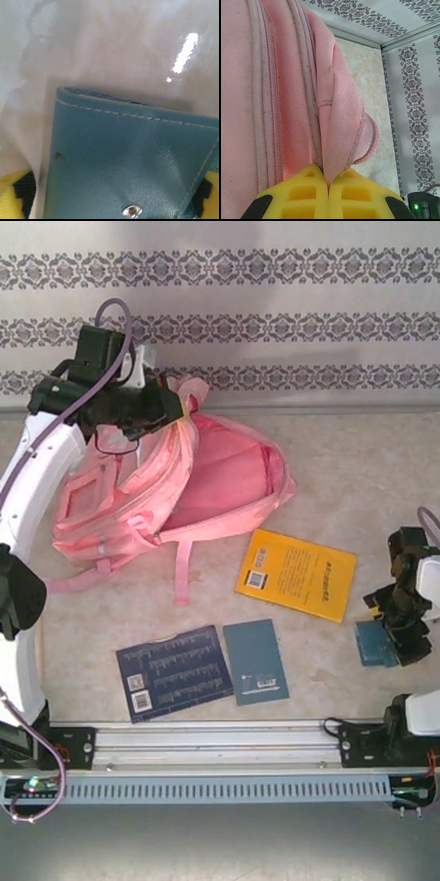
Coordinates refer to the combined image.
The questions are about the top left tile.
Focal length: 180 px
Q: How far does the camera sit from the blue wallet at <135, 160>?
(A) 0.022 m (B) 0.047 m (C) 0.068 m (D) 0.032 m
A: C
Q: How far does the camera sit from the spot at <19, 62>?
(A) 0.069 m (B) 0.041 m
A: A
Q: How far does the camera sit from the spot at <119, 9>?
(A) 0.012 m (B) 0.020 m (C) 0.063 m (D) 0.036 m
A: C
Q: How far does the camera sit from the spot at <116, 153>?
(A) 0.047 m (B) 0.093 m (C) 0.066 m
A: C
Q: How far does the camera sit from the spot at <180, 186>?
(A) 0.151 m (B) 0.074 m (C) 0.307 m (D) 0.036 m
A: B
Q: How far does the camera sit from the spot at <192, 92>?
(A) 0.153 m (B) 0.077 m
A: B
